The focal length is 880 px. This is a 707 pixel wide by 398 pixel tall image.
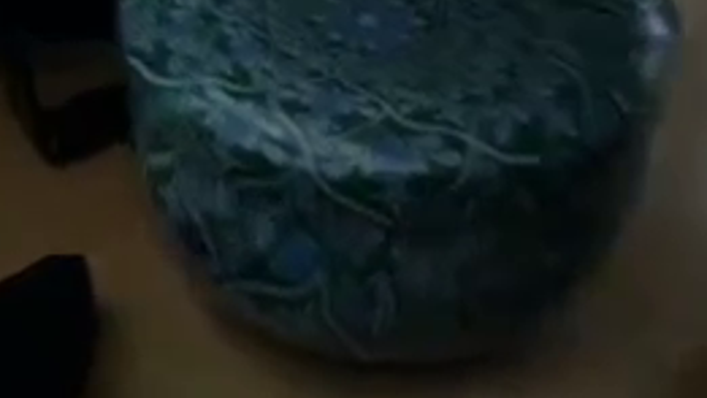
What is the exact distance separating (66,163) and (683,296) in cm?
9.2

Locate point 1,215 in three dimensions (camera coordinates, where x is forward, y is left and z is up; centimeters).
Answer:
(12.8, 5.2, -0.2)

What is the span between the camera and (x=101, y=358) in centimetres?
11.3

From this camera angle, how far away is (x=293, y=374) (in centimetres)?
11.2

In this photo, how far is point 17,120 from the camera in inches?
5.53

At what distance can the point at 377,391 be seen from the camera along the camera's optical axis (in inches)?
4.35

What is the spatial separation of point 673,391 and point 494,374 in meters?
0.023

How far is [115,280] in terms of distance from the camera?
0.120 meters

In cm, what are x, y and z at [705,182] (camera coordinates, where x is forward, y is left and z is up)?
(13.7, -5.4, 0.3)

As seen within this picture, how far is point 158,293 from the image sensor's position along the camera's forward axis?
11.8cm

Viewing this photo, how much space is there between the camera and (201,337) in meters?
0.115

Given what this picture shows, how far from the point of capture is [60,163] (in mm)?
134

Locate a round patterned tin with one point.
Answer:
(391, 112)
